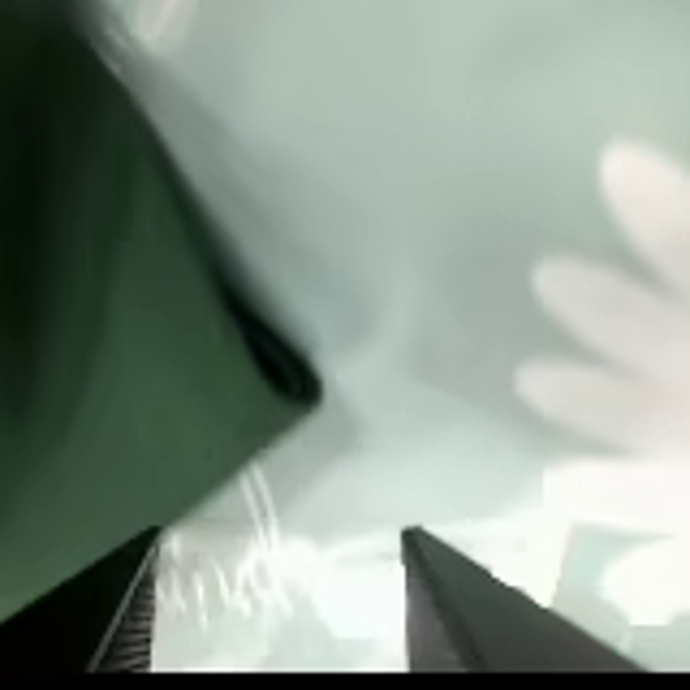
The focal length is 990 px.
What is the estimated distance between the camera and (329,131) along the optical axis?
0.597ft

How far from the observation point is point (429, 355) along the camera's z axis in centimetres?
19.4

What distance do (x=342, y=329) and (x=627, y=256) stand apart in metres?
0.062

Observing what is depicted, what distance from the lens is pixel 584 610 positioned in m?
0.204

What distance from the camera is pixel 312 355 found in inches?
8.32

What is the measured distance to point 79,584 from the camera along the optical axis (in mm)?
157

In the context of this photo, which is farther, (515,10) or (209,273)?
(209,273)

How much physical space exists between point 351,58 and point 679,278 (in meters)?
0.066

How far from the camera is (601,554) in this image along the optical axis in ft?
0.634

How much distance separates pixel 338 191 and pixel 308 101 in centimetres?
1.8

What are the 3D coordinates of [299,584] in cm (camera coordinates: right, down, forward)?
(-1.2, 6.1, 25.2)

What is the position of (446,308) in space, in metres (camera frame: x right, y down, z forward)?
(0.019, -0.007, 0.186)

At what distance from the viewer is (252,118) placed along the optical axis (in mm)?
190

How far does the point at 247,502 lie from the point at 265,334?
53 millimetres

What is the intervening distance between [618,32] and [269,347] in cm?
10.1

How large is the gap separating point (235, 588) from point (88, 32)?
0.149m

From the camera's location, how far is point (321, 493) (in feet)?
0.755

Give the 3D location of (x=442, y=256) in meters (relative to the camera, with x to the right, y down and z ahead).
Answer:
(0.018, -0.016, 0.182)

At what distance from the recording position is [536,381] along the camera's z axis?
0.183 metres

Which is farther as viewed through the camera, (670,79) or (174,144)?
(174,144)
